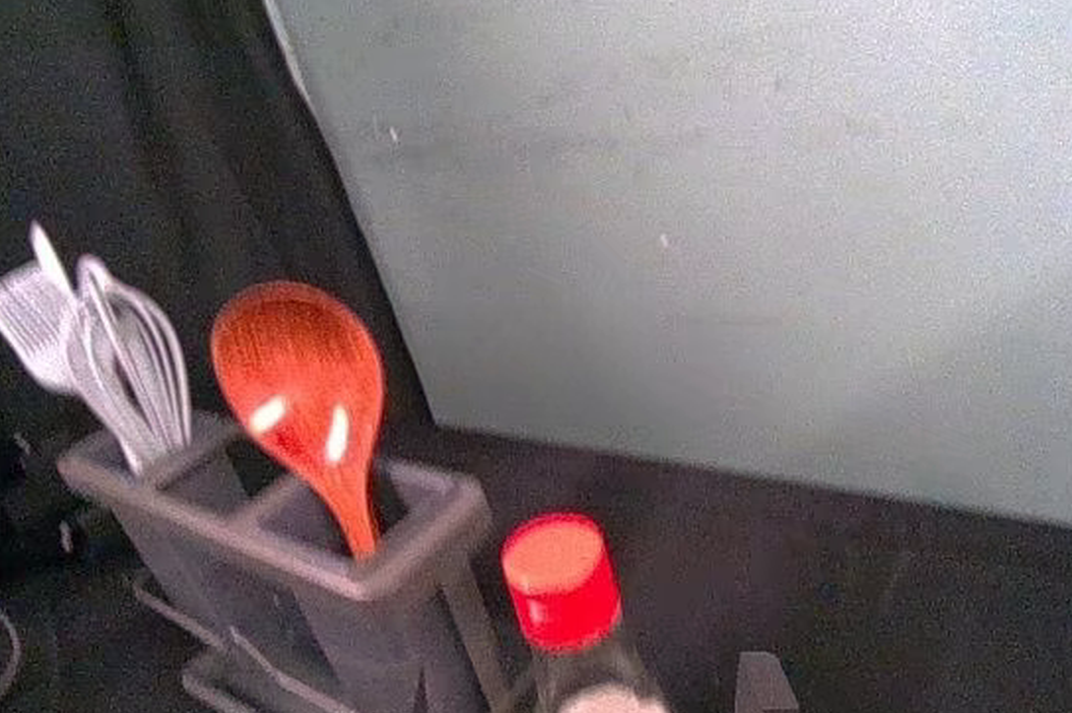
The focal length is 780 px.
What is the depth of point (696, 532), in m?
0.460
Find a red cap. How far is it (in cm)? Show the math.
Location: (558, 572)
Opposite edges: (510, 596), (611, 568)
Span in pixels = √((611 - 510)² + (596 - 568)²) = 105 px
True span ≈ 2.8 cm
Depth = focal length × true span / span in pixels = 780 × 2.8 / 105 = 20.8 cm
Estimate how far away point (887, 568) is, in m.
0.403
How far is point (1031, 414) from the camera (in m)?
0.707
